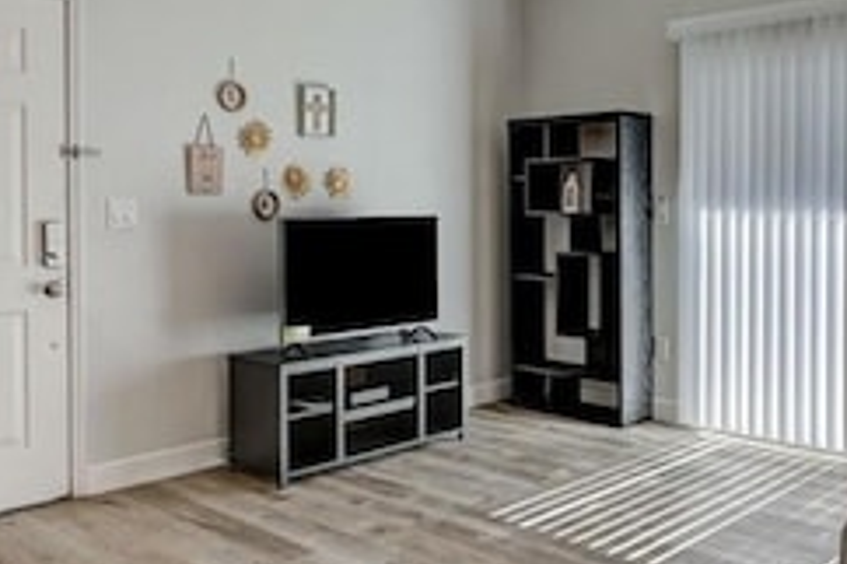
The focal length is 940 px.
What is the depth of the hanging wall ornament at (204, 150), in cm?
445.3
